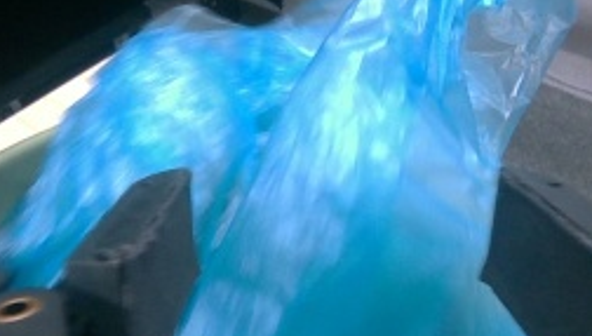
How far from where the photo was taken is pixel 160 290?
8.2 cm

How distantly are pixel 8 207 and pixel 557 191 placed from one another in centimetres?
20.1

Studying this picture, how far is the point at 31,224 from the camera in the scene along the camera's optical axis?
0.15 m

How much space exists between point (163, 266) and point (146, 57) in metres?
0.12

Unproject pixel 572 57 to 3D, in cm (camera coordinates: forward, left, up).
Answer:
(158.8, -86.3, 34.6)

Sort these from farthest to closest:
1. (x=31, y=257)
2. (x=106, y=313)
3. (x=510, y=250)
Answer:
(x=31, y=257) → (x=510, y=250) → (x=106, y=313)

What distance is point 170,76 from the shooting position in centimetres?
17.6

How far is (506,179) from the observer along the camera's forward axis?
0.311ft

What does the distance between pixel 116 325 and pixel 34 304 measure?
0.036ft

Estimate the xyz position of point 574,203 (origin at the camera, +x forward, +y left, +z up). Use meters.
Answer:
(0.085, -0.047, -0.006)

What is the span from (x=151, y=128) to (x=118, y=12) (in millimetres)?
1440

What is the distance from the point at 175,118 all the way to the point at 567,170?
1335 mm

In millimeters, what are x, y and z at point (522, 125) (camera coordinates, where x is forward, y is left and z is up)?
(1393, -620, 116)

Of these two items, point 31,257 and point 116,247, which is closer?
point 116,247

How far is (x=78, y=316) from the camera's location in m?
0.07

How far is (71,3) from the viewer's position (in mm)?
1337

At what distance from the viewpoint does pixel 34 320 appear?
6.4 centimetres

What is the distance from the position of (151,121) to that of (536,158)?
133.1 cm

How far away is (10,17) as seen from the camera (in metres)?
1.24

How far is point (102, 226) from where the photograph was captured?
0.08 metres

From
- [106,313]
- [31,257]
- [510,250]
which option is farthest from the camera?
[31,257]

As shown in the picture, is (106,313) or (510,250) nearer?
(106,313)
